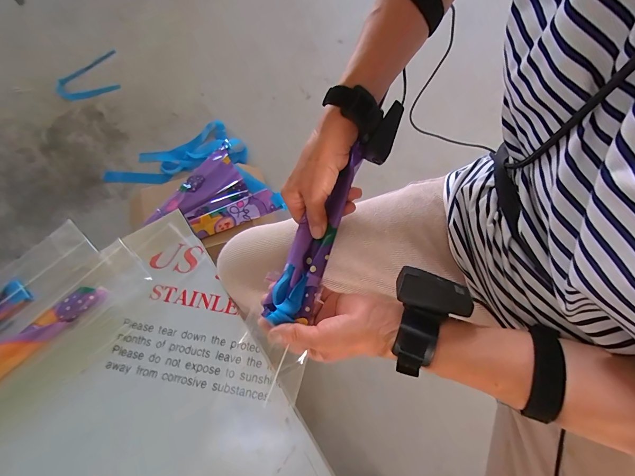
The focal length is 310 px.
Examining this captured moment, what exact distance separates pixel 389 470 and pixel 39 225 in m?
1.32

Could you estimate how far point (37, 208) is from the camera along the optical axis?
41.14 inches

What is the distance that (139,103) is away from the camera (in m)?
1.30

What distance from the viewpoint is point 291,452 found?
376mm

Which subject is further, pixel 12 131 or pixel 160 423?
pixel 12 131

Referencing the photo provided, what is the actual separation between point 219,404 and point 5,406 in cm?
27.8

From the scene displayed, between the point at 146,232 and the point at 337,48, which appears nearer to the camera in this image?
the point at 146,232

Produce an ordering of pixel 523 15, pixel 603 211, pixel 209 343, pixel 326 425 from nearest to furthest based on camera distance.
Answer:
1. pixel 603 211
2. pixel 523 15
3. pixel 209 343
4. pixel 326 425

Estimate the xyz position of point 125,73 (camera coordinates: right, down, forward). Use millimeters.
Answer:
(-781, -672, 1251)

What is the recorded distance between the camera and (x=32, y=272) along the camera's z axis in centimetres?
46.2

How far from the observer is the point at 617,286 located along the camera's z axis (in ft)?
0.58

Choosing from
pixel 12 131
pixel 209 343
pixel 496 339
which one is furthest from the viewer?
pixel 12 131

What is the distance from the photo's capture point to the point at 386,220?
1.336 feet

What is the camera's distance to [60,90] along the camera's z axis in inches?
46.37

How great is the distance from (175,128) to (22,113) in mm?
623

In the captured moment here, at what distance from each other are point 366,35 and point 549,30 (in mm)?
175

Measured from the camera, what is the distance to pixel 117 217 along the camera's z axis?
1.05m

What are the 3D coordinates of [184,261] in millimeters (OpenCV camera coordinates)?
(-205, 36, 476)

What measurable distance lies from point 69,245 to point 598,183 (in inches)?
24.55

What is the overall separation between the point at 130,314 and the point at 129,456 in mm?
175

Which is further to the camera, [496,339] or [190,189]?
[190,189]

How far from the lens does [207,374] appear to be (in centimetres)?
41.1

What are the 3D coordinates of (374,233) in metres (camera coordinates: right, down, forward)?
(0.075, -0.006, 0.404)
